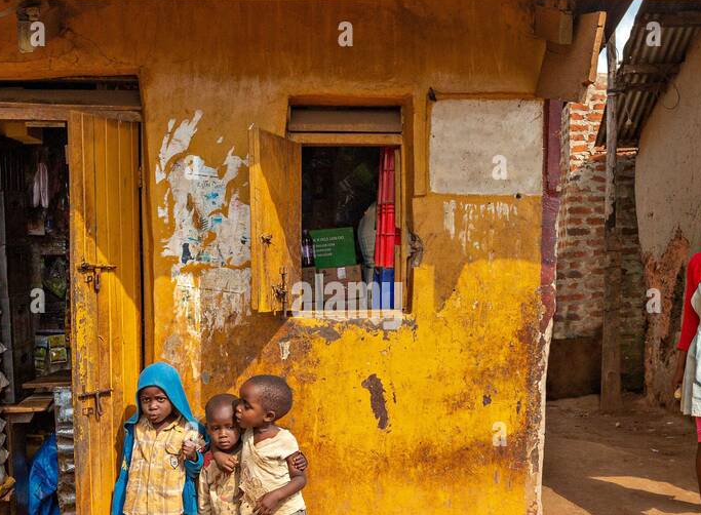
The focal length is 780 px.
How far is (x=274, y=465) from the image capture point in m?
3.67

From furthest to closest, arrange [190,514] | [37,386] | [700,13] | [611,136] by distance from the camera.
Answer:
[611,136] > [700,13] > [37,386] > [190,514]

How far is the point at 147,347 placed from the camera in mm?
4085

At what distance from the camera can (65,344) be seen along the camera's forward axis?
5.60 meters

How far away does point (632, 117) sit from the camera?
9542 millimetres

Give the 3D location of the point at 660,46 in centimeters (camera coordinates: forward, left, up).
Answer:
(843, -320, 215)

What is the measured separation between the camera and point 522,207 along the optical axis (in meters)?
4.12

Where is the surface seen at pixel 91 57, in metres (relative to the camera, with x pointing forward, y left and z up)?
(4.12, 1.31, 1.00)

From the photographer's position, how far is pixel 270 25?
13.6ft

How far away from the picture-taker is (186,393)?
3.97m

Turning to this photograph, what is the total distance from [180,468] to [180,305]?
826 millimetres

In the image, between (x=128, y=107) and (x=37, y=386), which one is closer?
(x=128, y=107)

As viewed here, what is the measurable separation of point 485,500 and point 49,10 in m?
3.28

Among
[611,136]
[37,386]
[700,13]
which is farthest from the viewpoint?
[611,136]

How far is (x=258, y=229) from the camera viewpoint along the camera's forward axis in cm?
363

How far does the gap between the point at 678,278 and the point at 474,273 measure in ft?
16.4

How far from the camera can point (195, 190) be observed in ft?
13.3

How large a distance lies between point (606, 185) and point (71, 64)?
737 cm

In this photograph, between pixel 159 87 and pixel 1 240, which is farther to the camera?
pixel 1 240

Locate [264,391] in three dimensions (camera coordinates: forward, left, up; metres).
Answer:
(3.69, 0.41, -0.64)

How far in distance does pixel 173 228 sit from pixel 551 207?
6.42 feet

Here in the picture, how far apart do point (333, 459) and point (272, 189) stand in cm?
141
